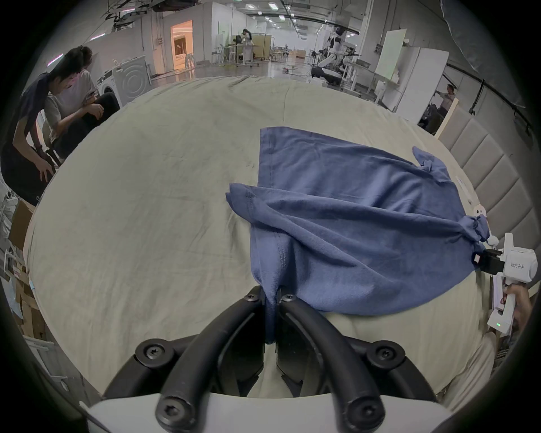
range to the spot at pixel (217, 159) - 23cm
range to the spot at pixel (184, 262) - 15cm
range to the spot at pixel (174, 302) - 13cm
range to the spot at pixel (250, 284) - 14cm
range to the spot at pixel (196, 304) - 13cm
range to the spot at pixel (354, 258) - 15cm
